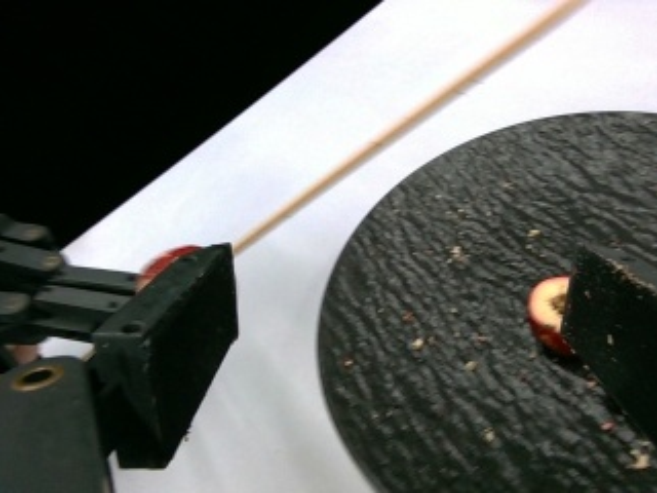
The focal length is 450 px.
Question: Where along the depth axis is the spot at (528, 218), counting from the camera?
Answer: Around 0.210 meters.

Question: From where this photo was taken, how far away is the spot at (598, 208)?
Answer: Around 0.194 meters.

Question: In three-dimensional space, how far apart are the spot at (44, 276) and the spot at (216, 405)?
Answer: Around 0.109 meters.

Question: From the camera's point of view, is the spot at (173, 395) more than 0.17 meters away? (Y/N)
Answer: N.

Question: Please tell me whether the spot at (216, 405) or the spot at (485, 72) is farther from the camera.
Answer: The spot at (485, 72).

